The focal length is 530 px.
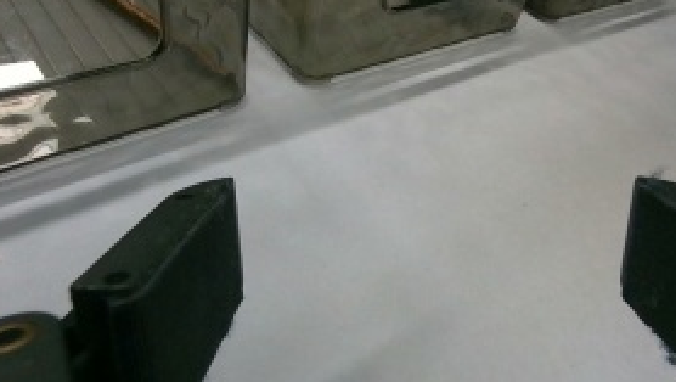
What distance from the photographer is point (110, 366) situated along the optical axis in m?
0.07

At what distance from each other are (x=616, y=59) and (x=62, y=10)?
0.956 ft

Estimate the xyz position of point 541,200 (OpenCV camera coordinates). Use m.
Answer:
(0.081, 0.004, 0.205)

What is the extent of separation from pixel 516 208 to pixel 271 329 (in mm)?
105

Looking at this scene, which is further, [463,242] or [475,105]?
[475,105]

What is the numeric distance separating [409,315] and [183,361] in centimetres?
9.7

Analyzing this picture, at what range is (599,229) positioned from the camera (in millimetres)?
198

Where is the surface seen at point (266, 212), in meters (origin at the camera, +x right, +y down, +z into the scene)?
(-0.024, 0.007, 0.181)

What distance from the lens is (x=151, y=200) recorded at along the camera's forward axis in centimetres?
17.8

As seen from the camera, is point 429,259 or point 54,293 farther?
point 429,259

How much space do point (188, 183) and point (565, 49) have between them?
22.8 cm

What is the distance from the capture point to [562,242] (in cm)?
19.0

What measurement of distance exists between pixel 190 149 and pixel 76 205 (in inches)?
1.64

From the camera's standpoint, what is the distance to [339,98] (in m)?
0.23

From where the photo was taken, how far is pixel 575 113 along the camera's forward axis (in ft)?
0.82

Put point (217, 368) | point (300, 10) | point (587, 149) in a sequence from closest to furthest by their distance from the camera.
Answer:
1. point (217, 368)
2. point (300, 10)
3. point (587, 149)

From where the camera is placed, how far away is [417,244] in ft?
0.59

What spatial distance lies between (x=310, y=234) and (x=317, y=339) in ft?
0.12

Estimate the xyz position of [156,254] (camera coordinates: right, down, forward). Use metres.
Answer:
(-0.024, 0.008, 0.073)

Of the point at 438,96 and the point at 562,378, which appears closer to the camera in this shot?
the point at 562,378

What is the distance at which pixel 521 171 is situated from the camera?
0.21 metres

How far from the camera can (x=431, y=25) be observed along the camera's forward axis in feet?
0.82

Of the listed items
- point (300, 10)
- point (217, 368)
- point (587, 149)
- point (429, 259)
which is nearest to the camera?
point (217, 368)
